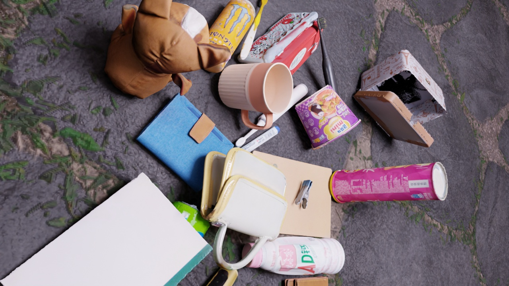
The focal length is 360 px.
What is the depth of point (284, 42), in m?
0.69
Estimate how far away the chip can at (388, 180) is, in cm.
72.0
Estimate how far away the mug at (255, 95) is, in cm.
63.4
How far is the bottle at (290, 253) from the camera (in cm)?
65.8
